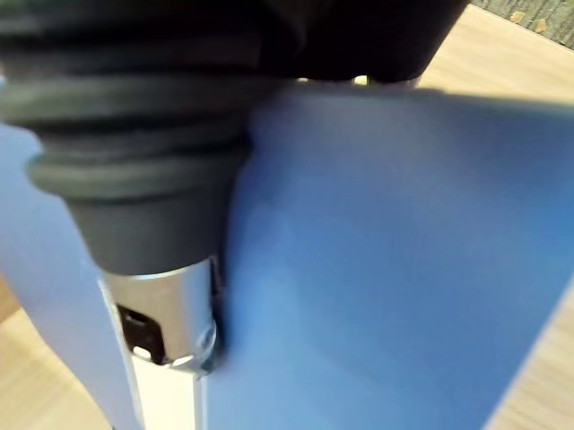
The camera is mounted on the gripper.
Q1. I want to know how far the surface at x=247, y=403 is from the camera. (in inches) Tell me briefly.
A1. About 4.5 in.

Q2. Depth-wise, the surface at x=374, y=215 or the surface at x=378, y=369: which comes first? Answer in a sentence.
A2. The surface at x=374, y=215 is closer.

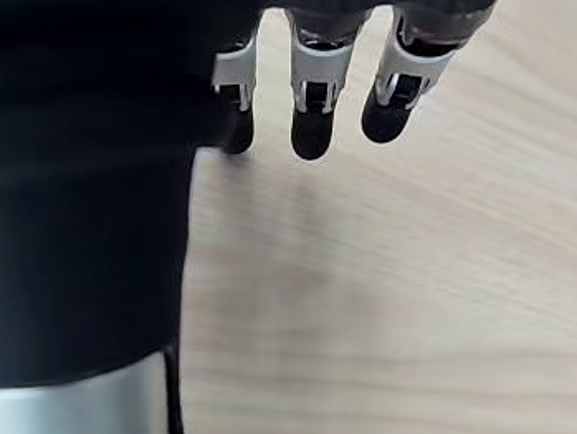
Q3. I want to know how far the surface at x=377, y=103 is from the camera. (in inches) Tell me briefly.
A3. About 7.4 in.

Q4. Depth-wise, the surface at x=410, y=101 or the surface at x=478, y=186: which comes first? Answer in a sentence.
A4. The surface at x=410, y=101 is closer.

